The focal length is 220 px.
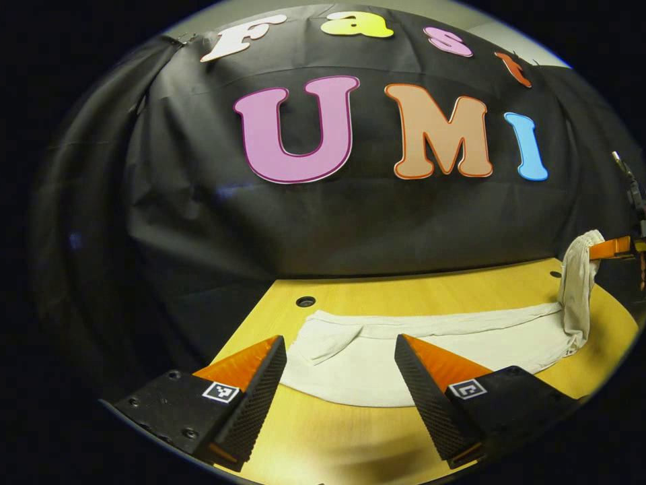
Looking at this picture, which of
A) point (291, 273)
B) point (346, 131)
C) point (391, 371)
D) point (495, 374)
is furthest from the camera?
point (291, 273)

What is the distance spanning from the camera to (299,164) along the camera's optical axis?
49.6 cm

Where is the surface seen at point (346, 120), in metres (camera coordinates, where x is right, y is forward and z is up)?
(0.050, 0.440, 0.334)

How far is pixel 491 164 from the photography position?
0.455 metres

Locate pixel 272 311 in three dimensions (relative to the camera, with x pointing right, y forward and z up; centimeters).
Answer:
(-13.7, 54.2, -20.9)

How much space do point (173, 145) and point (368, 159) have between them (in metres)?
0.542

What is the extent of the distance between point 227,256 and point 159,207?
288 mm

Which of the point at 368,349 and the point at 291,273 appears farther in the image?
the point at 291,273

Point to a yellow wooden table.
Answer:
[421,291]

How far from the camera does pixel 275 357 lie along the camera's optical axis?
11.6 cm

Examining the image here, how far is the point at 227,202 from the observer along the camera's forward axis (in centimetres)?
54.4

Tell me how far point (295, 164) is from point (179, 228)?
1.358 feet

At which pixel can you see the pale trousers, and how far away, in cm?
(447, 343), 34.2 cm

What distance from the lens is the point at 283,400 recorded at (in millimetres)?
274

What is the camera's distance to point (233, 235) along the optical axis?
593 mm

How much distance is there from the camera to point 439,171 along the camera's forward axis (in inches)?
19.29

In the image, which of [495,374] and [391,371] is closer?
[495,374]

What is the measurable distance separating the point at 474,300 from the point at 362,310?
12.22 inches

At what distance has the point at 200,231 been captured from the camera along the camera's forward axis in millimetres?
577

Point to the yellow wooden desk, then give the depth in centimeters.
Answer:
(380,296), 55.8 centimeters
